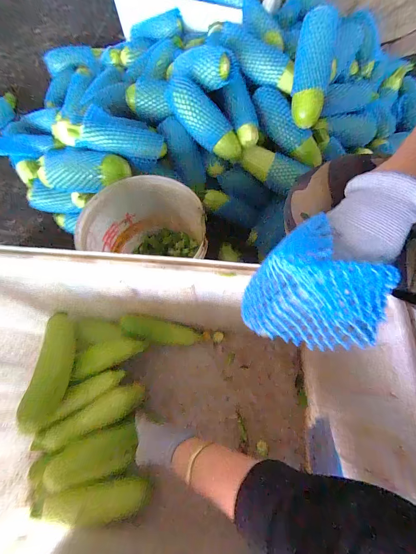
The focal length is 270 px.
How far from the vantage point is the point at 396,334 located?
369 mm

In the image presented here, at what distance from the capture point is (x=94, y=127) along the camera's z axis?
548 mm

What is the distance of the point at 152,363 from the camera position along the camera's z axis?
2.225 ft

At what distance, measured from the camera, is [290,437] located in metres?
0.63

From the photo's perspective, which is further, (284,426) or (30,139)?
(30,139)

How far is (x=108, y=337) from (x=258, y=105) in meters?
0.66

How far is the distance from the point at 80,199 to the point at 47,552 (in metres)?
0.69

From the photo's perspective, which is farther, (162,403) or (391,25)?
(391,25)

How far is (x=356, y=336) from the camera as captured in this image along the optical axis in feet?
0.78

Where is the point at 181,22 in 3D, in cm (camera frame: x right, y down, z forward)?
(-7.4, -71.8, 76.6)

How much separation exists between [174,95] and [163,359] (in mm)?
608

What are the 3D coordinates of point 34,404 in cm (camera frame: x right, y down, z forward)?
(-34.6, 25.5, 54.2)

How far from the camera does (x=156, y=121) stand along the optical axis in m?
0.64

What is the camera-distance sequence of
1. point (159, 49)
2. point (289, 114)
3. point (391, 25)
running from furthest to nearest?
point (391, 25) → point (159, 49) → point (289, 114)

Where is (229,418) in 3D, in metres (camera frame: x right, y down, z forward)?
(0.052, 0.346, 0.660)

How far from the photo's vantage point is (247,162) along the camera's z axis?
0.66 m

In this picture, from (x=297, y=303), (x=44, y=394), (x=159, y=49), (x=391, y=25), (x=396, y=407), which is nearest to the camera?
(x=297, y=303)

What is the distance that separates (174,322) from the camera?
2.325 ft

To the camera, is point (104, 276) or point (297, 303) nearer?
point (297, 303)

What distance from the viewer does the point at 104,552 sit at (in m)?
0.46

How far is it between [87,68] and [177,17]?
0.955ft

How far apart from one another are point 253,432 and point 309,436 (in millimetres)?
126

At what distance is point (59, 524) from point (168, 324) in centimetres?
44.5
